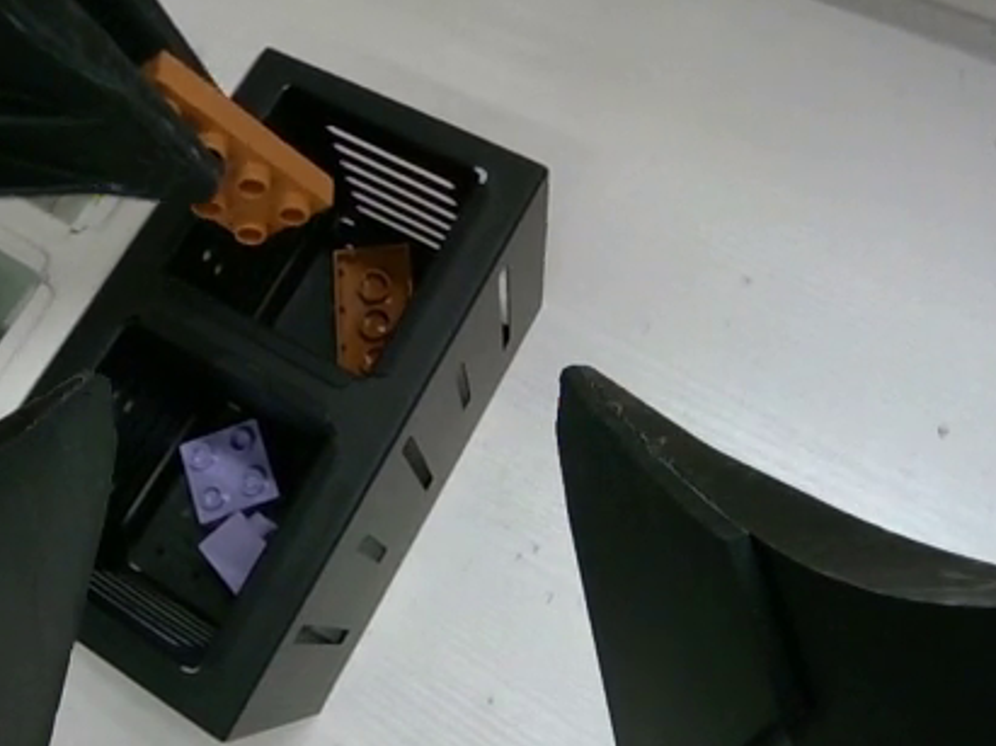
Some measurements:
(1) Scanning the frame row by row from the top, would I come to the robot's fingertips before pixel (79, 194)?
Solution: No.
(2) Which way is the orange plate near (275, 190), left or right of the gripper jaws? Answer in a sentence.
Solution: It's left for the orange plate near (275, 190).
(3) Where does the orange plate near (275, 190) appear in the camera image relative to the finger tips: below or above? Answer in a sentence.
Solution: The orange plate near (275, 190) appears above the finger tips in the camera image.
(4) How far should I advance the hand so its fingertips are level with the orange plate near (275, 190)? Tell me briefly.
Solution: Around 9.8 cm to go.
